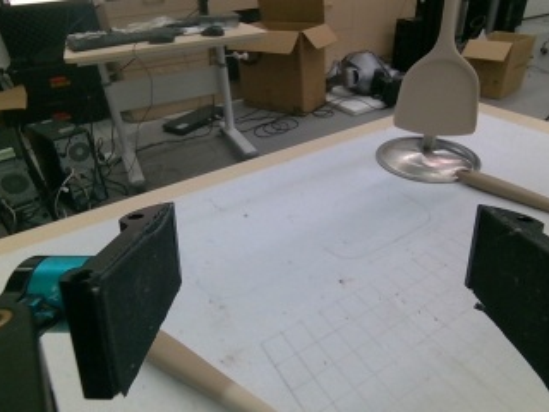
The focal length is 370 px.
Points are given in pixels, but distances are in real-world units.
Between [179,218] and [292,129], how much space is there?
189.3 cm

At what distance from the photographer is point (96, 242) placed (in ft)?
1.430

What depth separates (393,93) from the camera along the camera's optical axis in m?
2.420

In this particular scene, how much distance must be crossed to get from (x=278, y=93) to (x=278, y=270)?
2.237 metres

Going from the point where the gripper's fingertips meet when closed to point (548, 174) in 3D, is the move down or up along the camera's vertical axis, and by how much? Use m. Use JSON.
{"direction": "up", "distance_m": 0.051}

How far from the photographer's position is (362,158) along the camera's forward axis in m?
0.561

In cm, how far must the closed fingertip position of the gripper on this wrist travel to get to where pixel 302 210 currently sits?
34.8

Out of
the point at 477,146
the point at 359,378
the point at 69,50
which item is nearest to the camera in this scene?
the point at 359,378

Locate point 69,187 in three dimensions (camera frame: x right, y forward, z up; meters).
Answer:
(-0.857, 1.583, 0.076)

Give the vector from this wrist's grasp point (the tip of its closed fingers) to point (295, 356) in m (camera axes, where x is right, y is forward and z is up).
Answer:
(0.004, 0.180, -0.111)

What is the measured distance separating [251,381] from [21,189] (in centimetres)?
144.7

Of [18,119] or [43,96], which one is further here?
[43,96]

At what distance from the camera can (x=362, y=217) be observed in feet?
1.443

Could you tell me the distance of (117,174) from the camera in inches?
75.41

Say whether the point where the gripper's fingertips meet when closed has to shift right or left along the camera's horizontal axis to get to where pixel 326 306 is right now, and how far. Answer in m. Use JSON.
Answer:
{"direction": "right", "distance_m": 0.034}

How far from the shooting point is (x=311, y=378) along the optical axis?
0.910ft

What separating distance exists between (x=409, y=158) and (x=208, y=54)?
1832 millimetres

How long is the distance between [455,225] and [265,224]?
21.7cm

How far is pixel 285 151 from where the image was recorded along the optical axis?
0.606m

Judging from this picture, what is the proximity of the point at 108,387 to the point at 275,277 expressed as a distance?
0.997ft

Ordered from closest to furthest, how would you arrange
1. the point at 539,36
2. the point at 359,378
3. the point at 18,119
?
the point at 359,378 → the point at 18,119 → the point at 539,36

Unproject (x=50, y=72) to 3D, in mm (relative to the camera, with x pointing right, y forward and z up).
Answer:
(-1349, 2277, 803)

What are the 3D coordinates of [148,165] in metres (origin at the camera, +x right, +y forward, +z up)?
(-0.665, 1.993, 0.214)

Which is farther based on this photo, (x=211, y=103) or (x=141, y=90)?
(x=211, y=103)

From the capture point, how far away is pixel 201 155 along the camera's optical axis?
6.749ft

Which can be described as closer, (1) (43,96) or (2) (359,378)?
(2) (359,378)

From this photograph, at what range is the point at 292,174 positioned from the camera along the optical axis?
1.756 ft
